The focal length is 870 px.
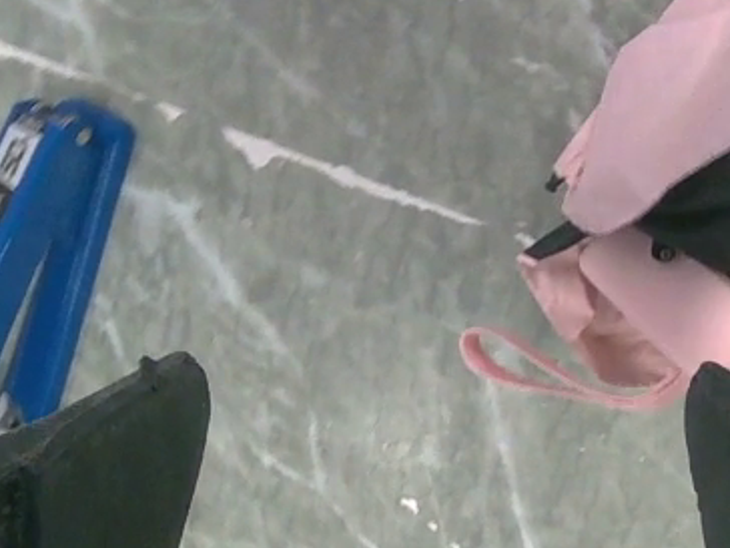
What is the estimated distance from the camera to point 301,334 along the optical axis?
31.5 cm

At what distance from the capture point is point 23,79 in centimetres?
35.5

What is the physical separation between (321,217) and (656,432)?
0.441ft

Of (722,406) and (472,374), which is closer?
(722,406)

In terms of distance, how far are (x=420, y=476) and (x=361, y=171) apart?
0.11 metres

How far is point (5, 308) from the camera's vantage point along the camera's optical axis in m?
0.32

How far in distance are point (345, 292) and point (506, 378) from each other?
0.07m

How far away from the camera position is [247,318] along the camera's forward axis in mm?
324

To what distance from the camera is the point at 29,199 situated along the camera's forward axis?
310 millimetres

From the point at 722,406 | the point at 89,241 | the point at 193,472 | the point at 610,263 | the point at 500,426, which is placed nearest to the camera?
the point at 722,406

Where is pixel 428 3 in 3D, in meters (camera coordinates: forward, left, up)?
(0.284, -0.021, 0.089)

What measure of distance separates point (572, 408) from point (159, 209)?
16.9 cm

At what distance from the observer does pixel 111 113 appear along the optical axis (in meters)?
0.34

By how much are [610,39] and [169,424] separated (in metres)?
0.19

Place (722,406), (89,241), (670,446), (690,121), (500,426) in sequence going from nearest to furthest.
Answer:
(722,406) → (690,121) → (670,446) → (500,426) → (89,241)

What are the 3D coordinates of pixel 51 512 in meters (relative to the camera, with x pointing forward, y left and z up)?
(0.101, 0.034, -0.026)

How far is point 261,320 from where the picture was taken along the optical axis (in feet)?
1.05

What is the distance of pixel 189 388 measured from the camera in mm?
144

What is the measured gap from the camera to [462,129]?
28.3 centimetres

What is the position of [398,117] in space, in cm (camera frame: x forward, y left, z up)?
(29.2, -1.2, 5.2)

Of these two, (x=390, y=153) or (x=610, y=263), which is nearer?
(x=610, y=263)

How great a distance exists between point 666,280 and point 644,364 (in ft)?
0.19

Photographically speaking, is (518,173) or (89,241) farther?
(89,241)
